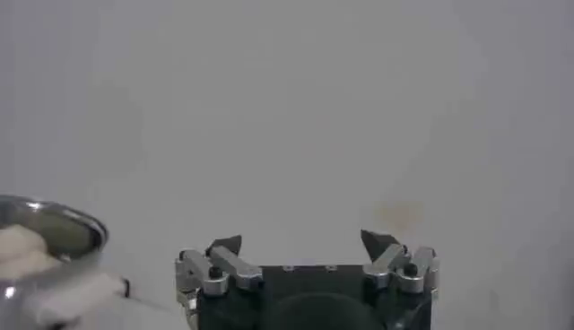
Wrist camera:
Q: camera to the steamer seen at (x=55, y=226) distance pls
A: 432 millimeters
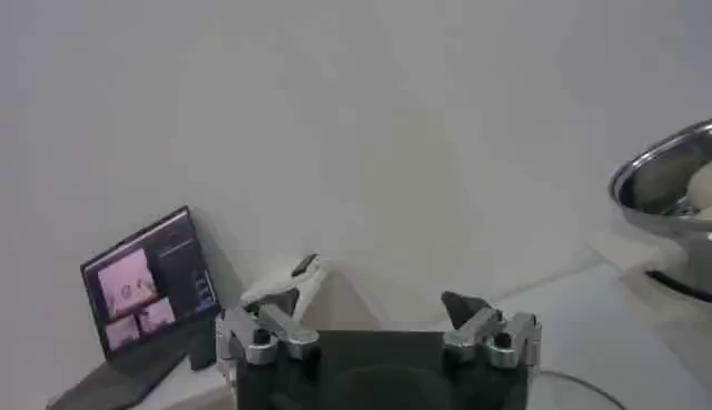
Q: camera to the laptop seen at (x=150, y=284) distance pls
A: 872 millimeters
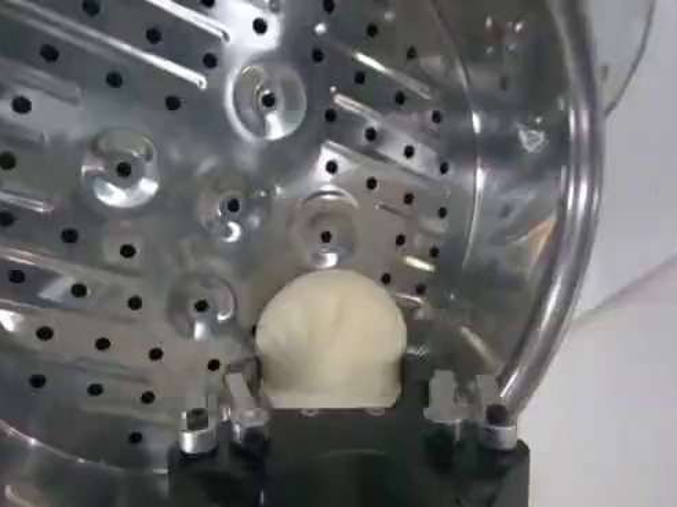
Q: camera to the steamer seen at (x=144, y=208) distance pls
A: 202 millimeters
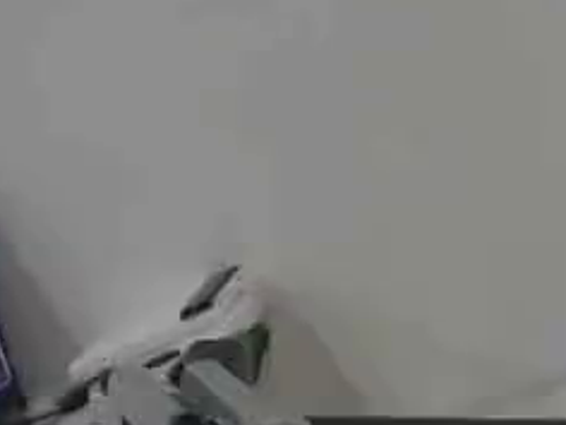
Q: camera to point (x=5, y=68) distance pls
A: 801 millimeters
